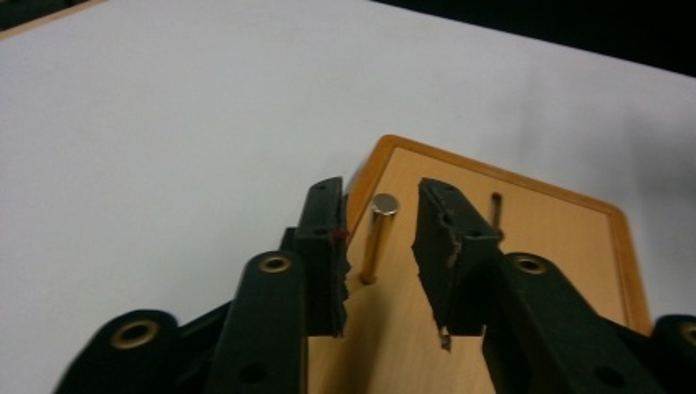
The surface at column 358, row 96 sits 248 millimetres from the camera.
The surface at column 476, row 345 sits 113 millimetres from the camera.
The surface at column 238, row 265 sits 152 millimetres from the camera.
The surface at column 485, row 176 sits 171 millimetres from the camera.
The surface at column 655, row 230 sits 187 millimetres from the camera.
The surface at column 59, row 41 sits 262 millimetres from the camera.
